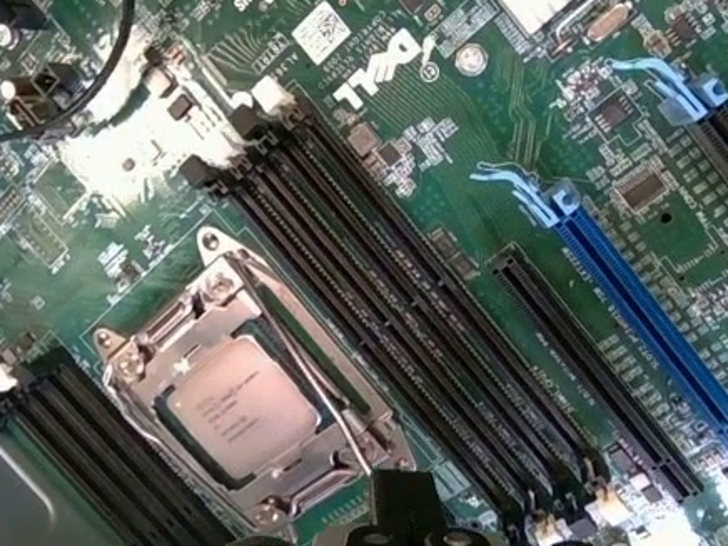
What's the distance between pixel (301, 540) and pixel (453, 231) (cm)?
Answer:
Best guess: 12.5 centimetres.
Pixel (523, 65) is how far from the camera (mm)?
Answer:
Its depth is about 177 millimetres.
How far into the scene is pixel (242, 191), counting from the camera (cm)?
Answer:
19.5 centimetres or so.
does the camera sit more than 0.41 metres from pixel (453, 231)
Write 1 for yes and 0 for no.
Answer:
0
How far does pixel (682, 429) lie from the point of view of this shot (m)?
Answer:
0.193 metres.
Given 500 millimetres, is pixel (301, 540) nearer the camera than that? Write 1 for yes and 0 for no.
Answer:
1
